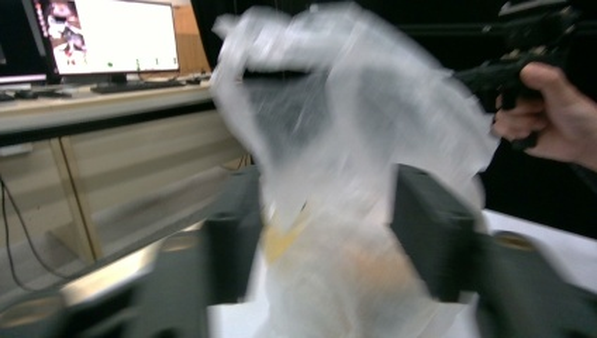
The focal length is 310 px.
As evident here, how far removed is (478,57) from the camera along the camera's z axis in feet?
3.88

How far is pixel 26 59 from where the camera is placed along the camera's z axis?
4.515 feet

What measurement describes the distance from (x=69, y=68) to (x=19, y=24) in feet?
0.75

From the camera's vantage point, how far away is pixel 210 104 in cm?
132.5

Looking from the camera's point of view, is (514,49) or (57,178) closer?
(514,49)

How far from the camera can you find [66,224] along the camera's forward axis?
1417 millimetres

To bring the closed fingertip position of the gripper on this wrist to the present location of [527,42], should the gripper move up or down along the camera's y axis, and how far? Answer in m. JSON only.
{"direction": "up", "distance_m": 0.142}

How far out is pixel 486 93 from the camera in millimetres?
340

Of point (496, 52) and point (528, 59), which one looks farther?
point (496, 52)

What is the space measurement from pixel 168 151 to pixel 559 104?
1.64 m

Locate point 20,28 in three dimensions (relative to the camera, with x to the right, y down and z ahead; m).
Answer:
(-1.217, -0.614, 1.334)

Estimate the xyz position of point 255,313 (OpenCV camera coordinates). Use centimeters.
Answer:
(-5.0, 17.3, 36.3)

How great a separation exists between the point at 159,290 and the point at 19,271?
186.3cm

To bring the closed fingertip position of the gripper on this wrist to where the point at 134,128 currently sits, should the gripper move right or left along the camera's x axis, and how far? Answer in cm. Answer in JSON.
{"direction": "left", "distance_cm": 79.9}

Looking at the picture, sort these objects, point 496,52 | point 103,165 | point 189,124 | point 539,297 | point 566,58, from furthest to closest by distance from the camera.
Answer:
point 189,124, point 103,165, point 496,52, point 566,58, point 539,297

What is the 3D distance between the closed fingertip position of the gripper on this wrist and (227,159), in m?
1.95

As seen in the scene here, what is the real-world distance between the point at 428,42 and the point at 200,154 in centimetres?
132.6

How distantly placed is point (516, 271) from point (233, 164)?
2.31 metres

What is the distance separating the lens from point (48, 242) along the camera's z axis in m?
1.53

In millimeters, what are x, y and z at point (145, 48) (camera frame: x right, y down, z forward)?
(-851, -674, 1702)

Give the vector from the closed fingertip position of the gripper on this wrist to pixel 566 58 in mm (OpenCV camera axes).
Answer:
(263, -118, 194)

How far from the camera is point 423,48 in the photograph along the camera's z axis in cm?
126.6

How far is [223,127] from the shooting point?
190.2 centimetres

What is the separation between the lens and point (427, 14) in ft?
3.96

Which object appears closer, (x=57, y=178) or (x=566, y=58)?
(x=566, y=58)

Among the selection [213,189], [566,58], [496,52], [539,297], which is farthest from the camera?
[213,189]

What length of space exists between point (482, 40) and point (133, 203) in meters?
2.06
